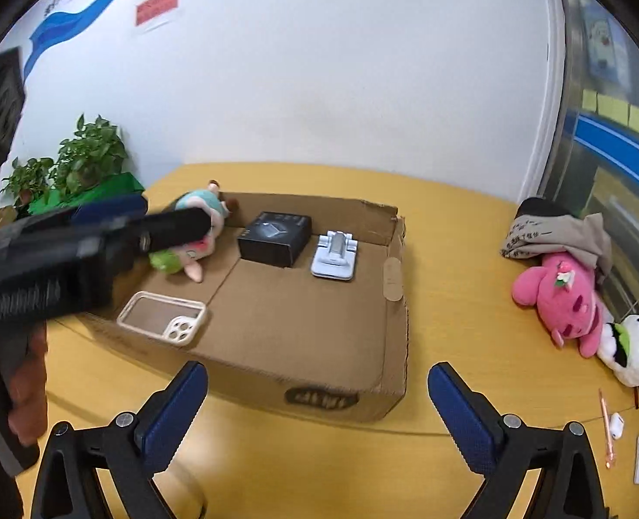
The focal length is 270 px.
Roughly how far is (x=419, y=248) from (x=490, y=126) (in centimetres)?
57.9

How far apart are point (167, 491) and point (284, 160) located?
0.957 m

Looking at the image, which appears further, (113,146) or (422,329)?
(113,146)

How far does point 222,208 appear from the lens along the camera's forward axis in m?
0.495

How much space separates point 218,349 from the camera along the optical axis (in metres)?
0.315

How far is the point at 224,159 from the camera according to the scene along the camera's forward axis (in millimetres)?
937

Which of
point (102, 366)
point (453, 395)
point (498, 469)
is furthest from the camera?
point (102, 366)

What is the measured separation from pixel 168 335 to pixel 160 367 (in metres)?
0.059

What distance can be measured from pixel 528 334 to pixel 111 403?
65.0 cm

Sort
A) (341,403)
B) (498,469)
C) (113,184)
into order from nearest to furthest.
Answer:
1. (498,469)
2. (341,403)
3. (113,184)

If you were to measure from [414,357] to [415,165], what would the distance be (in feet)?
2.322

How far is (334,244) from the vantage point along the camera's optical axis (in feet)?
1.486

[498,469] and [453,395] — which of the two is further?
[453,395]

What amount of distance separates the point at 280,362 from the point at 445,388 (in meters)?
0.252

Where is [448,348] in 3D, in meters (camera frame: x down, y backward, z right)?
(0.122, -0.329, 0.183)

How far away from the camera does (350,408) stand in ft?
0.719

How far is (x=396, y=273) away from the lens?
336 millimetres

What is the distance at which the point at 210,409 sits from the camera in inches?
10.06

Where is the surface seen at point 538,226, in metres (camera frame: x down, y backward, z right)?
(-0.088, -0.440, 0.481)

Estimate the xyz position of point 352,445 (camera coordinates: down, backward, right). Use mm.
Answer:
(196, -231, 36)

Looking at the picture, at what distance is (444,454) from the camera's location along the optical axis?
21.3 centimetres

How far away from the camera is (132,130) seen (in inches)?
34.63

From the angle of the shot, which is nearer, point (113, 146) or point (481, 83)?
point (481, 83)
